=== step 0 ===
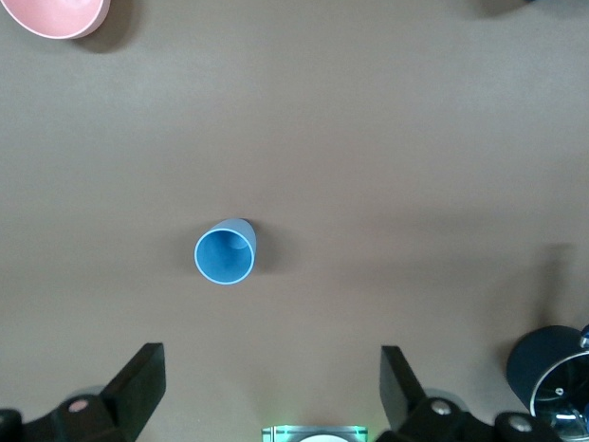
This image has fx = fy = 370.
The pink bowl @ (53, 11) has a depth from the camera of 0.49 m.
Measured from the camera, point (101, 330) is 0.63 m away.
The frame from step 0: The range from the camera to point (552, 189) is 0.56 m.
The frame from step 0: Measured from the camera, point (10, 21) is 0.51 m away.
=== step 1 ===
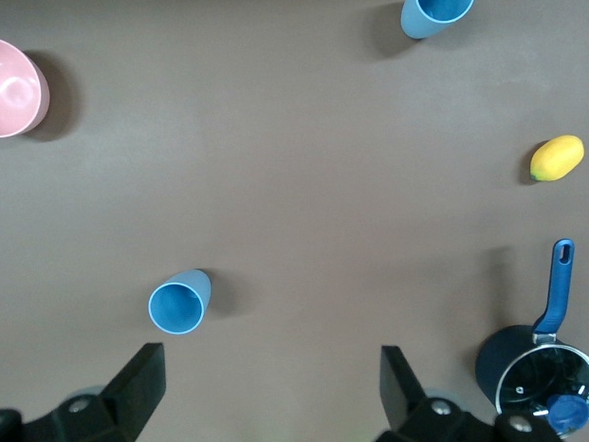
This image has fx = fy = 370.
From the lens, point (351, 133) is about 0.59 m away.
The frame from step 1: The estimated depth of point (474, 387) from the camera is 0.67 m.
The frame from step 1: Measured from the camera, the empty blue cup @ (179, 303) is 0.59 m away.
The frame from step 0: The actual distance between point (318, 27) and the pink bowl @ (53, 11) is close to 0.36 m.
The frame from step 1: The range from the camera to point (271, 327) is 0.64 m.
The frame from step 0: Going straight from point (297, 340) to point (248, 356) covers 0.09 m.
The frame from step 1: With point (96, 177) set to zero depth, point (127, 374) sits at -0.47 m.
